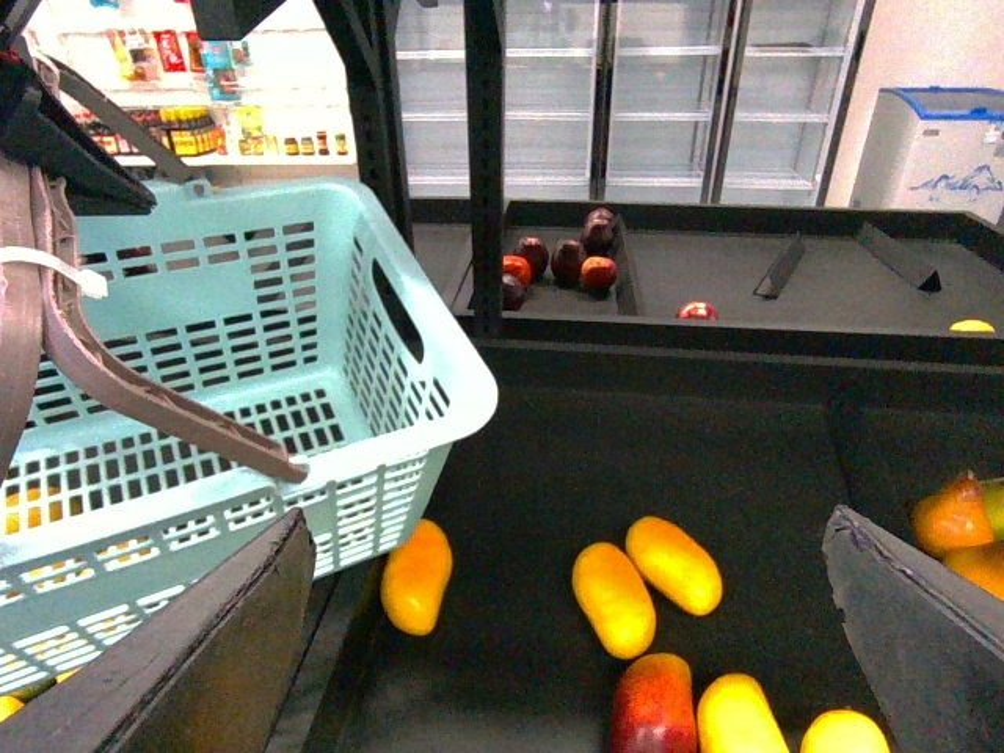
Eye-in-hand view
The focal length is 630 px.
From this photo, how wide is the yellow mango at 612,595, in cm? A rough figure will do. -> 6 cm
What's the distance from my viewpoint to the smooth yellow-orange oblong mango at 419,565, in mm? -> 605 mm
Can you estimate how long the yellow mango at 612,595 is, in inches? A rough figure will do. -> 4 in
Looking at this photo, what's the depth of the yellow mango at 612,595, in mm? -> 578 mm
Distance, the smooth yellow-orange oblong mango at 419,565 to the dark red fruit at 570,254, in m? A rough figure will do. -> 0.75 m
